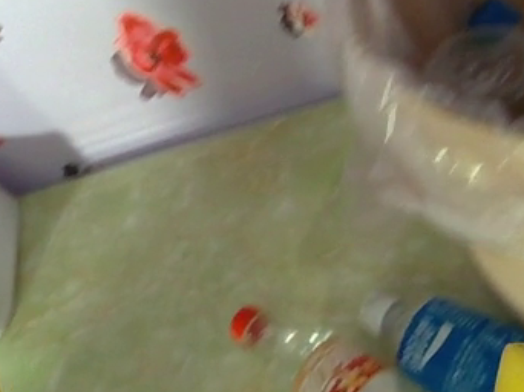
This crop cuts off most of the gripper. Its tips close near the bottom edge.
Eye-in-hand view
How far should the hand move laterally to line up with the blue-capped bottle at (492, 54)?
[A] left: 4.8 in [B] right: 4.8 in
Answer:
[B] right: 4.8 in
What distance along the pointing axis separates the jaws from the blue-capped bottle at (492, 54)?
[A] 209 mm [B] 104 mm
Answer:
[A] 209 mm
